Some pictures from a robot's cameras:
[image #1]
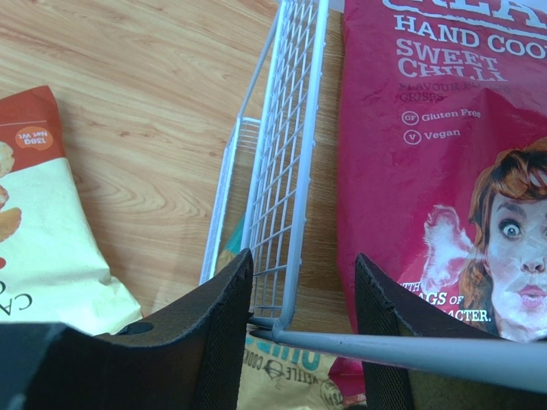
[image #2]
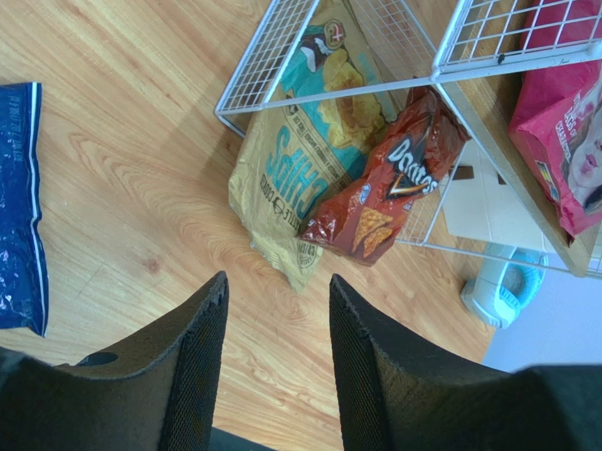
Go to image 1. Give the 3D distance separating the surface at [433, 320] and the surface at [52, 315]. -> About 29.7 cm apart.
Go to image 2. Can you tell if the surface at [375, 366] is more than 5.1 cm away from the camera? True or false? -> true
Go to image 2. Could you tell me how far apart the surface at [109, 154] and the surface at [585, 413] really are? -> 36.9 cm
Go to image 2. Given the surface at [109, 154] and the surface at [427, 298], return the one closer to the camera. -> The surface at [109, 154] is closer to the camera.
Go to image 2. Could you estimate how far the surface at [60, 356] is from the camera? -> Around 33.7 cm.
